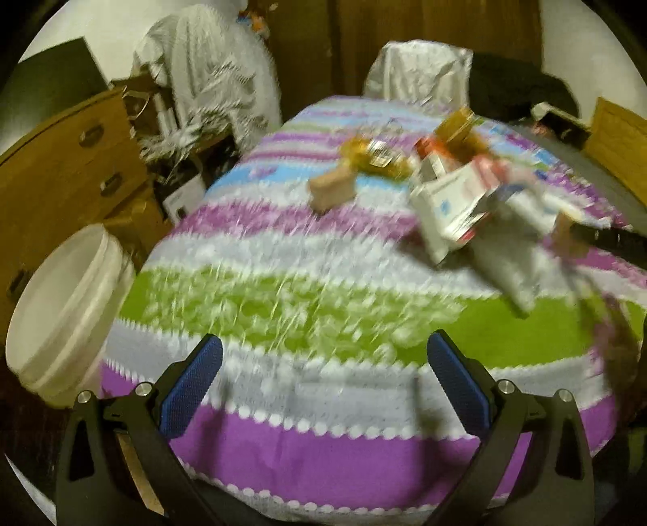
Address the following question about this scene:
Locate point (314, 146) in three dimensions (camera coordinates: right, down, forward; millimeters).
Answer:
(-21, -227, 424)

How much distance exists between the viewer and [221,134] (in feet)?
3.340

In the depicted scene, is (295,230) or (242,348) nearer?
(242,348)

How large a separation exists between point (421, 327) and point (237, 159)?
126.4 centimetres

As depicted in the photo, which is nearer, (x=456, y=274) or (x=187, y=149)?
(x=456, y=274)

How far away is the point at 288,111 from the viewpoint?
7.256ft

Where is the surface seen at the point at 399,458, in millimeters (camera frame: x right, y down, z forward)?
(38, 97, 95)

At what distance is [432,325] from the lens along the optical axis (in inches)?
5.81

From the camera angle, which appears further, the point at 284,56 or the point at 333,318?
the point at 284,56

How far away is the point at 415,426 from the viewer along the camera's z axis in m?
0.105

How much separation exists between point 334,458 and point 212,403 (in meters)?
0.073

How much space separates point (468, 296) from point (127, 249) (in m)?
0.412

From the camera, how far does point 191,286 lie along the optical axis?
17.4cm

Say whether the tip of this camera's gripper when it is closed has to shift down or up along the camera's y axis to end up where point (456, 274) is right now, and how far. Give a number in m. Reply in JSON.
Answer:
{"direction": "up", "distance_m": 0.030}

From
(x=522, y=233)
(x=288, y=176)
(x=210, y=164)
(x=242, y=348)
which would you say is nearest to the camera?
(x=242, y=348)

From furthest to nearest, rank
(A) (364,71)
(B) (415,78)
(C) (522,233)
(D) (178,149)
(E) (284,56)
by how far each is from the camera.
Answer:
(E) (284,56) > (A) (364,71) > (B) (415,78) > (D) (178,149) > (C) (522,233)

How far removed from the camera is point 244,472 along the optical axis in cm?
9.3

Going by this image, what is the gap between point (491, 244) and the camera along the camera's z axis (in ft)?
0.559

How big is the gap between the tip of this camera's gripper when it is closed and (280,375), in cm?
3.5

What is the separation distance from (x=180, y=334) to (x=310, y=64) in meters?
2.729

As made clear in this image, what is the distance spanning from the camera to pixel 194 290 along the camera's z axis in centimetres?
17.1

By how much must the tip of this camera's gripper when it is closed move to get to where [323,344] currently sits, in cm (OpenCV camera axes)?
(-0.1, 1.0, 1.1)

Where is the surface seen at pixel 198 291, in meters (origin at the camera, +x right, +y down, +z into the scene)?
(-0.096, 0.017, 0.170)

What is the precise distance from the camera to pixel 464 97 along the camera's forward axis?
116.0 cm

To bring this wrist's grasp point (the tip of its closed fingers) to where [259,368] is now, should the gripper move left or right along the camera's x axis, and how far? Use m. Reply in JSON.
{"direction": "left", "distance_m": 0.037}

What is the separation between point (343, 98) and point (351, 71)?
95.1cm

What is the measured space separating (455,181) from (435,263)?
0.083 metres
